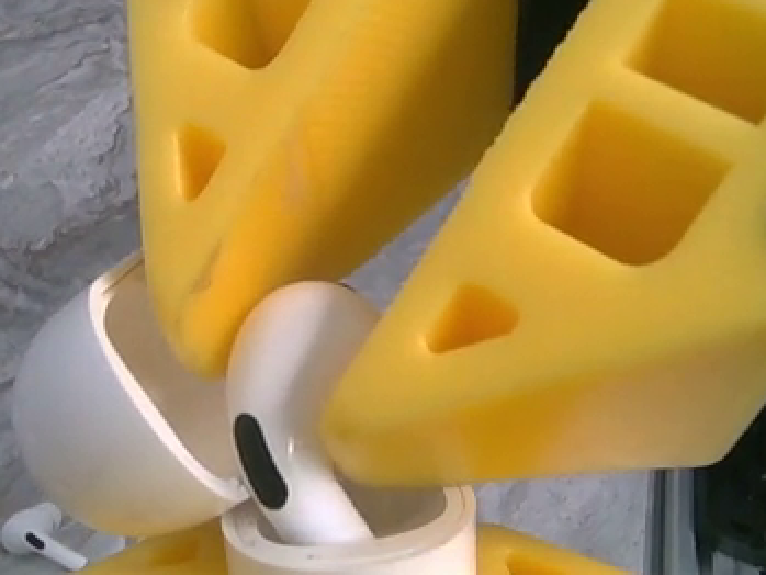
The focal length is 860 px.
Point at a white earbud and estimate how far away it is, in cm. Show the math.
Location: (297, 343)
Endpoints: (297, 543), (303, 284)
Size in the image = √((303 − 297)² + (543 − 284)²) = 259 px
True size ≈ 2.1 cm
Distance from the camera = focal length × true size ÷ size in the image = 860 × 2.1 ÷ 259 = 7.0 cm
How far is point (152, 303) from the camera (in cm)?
7.2
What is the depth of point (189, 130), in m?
0.073
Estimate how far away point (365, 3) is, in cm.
7.1
